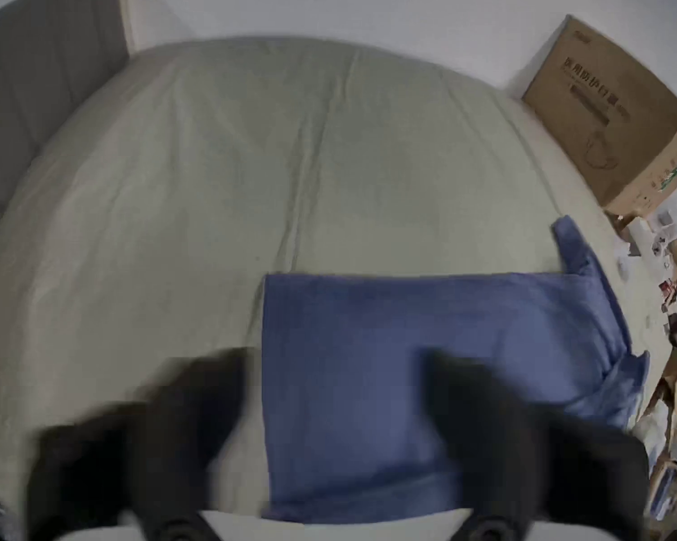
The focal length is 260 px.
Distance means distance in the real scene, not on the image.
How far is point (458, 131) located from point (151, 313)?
54.4 cm

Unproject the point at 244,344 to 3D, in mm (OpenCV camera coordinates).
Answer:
(-75, 61, 193)

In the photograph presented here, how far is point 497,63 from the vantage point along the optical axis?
2.014 ft

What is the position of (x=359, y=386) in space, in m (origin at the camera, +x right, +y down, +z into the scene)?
(0.014, 0.078, 0.160)

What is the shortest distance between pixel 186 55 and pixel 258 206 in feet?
1.782

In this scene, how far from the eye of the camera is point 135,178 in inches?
9.14

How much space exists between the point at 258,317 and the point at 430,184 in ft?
0.889

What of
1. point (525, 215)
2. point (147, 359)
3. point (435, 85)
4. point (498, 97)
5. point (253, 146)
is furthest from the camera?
point (498, 97)

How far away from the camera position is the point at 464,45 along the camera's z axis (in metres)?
0.568

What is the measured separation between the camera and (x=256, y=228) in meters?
0.238

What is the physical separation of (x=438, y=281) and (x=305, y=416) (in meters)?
0.180

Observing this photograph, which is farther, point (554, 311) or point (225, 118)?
point (225, 118)

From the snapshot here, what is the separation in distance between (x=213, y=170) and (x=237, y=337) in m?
0.191

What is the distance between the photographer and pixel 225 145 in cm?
27.7

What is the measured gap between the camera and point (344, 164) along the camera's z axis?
0.982 feet

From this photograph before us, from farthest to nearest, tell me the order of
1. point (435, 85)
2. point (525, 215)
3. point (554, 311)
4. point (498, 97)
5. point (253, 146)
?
point (498, 97) > point (435, 85) > point (525, 215) > point (253, 146) > point (554, 311)

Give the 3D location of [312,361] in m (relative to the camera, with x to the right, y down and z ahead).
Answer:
(-0.017, 0.060, 0.163)

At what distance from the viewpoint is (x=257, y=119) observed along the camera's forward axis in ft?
1.015

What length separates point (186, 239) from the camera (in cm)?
21.8

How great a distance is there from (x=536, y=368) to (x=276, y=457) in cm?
23.6

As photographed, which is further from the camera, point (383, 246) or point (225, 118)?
point (225, 118)

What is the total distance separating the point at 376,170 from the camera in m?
0.306

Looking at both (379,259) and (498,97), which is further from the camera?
(498,97)
